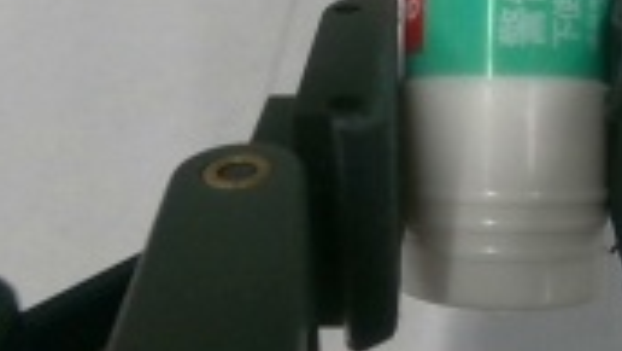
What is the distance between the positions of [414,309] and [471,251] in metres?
0.069

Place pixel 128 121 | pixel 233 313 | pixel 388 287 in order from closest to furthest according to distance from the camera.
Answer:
pixel 233 313, pixel 388 287, pixel 128 121

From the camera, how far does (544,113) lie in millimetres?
84

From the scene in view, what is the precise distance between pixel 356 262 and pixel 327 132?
0.014 metres

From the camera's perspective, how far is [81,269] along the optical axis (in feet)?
0.555

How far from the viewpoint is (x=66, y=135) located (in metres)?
0.174

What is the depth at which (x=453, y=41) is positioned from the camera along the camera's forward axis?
0.086 meters

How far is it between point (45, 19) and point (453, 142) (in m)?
0.122

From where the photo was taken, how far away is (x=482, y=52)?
84mm

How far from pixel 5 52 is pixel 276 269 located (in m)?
0.136

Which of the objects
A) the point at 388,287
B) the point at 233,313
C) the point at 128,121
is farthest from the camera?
the point at 128,121

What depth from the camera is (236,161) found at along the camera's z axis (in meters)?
0.080

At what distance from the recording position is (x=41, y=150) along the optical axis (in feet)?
0.575

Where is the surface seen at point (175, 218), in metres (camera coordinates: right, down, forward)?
(-0.011, 0.004, 0.072)

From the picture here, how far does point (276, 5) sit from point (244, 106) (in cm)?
2.3

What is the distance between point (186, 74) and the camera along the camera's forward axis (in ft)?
0.559

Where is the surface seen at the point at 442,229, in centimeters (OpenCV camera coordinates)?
(1.5, 0.6, 8.7)

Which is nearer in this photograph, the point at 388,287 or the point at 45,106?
the point at 388,287

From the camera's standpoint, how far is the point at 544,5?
83 millimetres

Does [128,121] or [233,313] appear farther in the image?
[128,121]

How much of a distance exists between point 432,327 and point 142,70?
0.081m

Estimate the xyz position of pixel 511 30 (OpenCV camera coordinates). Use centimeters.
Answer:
(2.2, -1.6, 8.3)

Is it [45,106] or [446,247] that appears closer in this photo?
[446,247]
